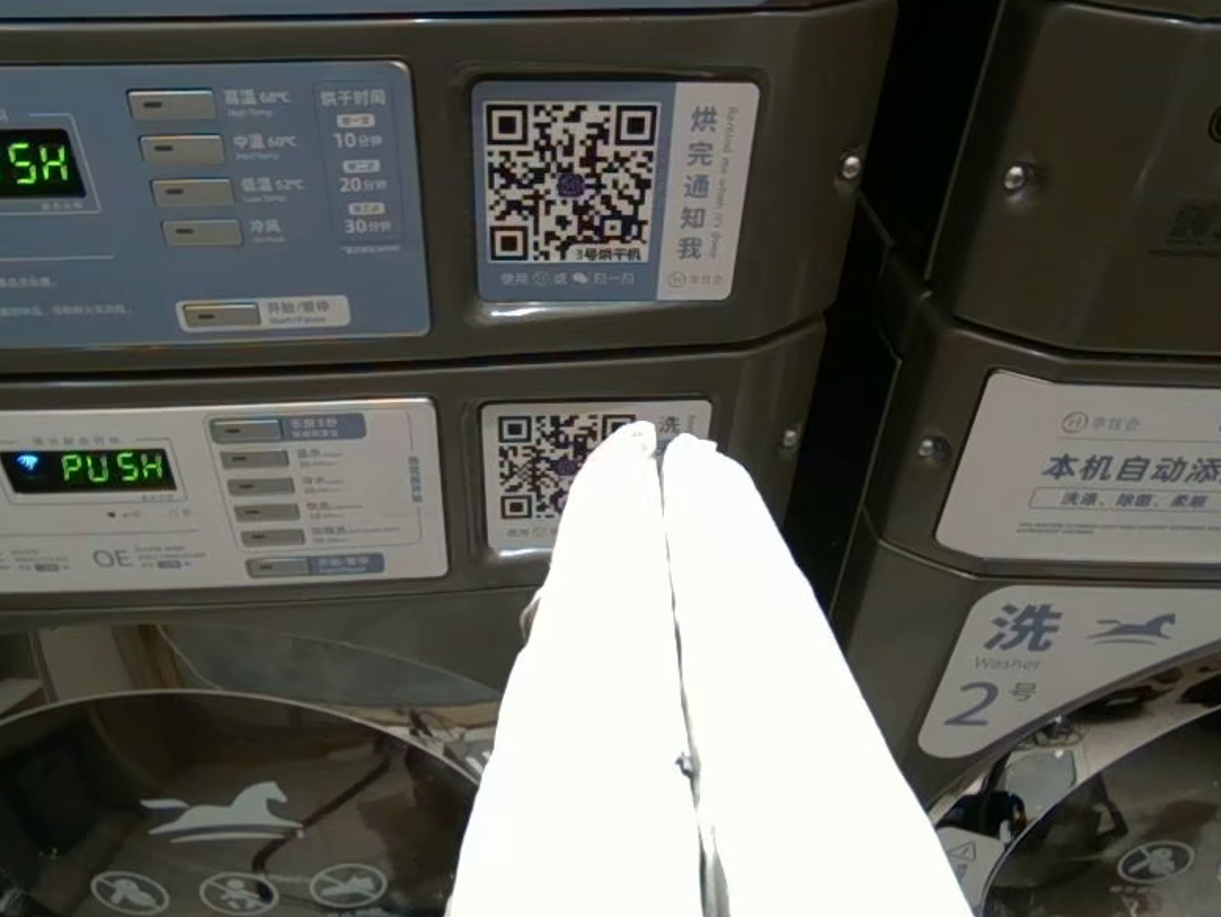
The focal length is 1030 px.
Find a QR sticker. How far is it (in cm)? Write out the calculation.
Pixel: (573, 149)
Edge pixels: (485, 181), (655, 181)
Apparent span = 655 - 485 = 170 px
Physical span ≈ 6.2 cm
Depth = focal length × physical span / apparent span = 1030 × 6.2 / 170 = 37.6 cm
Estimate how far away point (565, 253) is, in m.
0.393
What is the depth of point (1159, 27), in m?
0.349
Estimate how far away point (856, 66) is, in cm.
37.1
